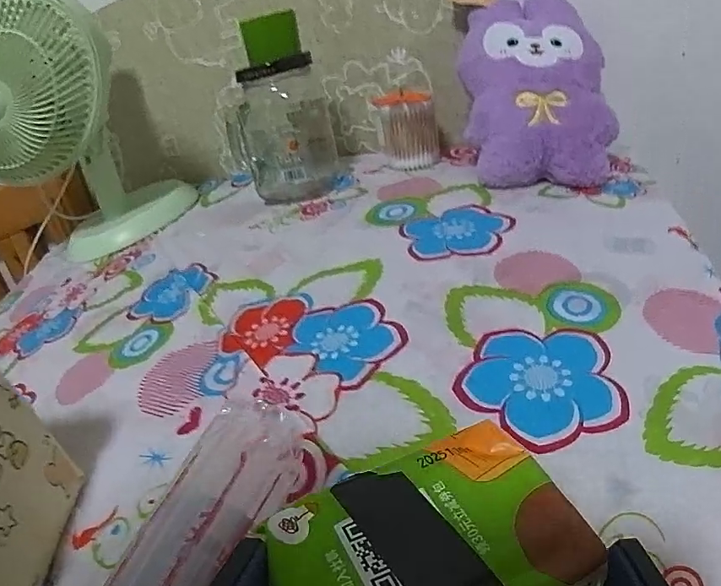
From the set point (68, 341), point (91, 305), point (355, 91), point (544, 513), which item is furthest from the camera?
point (355, 91)

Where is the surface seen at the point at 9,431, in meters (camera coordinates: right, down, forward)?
(-0.158, 0.050, 0.187)

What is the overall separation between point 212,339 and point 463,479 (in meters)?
0.233

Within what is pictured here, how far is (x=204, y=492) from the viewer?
0.426 ft

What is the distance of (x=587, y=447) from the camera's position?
189 mm

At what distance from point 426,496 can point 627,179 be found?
42.0 centimetres

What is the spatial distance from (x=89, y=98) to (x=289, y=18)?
19.5 centimetres

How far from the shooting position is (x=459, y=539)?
0.331 ft

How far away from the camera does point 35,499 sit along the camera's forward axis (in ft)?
0.628

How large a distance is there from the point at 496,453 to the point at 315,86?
16.90 inches

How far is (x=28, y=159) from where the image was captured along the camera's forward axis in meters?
0.438

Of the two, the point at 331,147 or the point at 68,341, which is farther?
the point at 331,147

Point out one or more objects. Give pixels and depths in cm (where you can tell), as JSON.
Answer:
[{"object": "green fan", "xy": [30, 111]}, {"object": "desk", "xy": [613, 271], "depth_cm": 29.8}, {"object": "purple plush toy", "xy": [541, 94], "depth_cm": 40.9}, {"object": "green tissue pack", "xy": [436, 558], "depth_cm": 9.8}, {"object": "glass jar", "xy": [284, 144]}]

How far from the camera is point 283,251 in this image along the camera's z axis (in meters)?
0.408

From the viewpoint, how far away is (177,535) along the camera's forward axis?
120 millimetres

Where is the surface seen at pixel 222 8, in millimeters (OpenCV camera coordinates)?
(-173, -347, 544)

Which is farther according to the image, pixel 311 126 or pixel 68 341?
pixel 311 126

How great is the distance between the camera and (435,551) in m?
0.099
